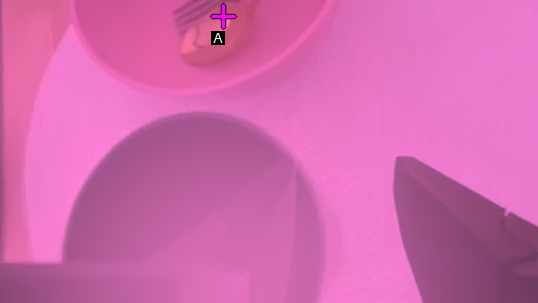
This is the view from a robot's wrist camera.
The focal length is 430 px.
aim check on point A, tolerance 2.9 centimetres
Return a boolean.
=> false
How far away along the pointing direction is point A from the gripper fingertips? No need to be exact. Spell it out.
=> seventeen centimetres
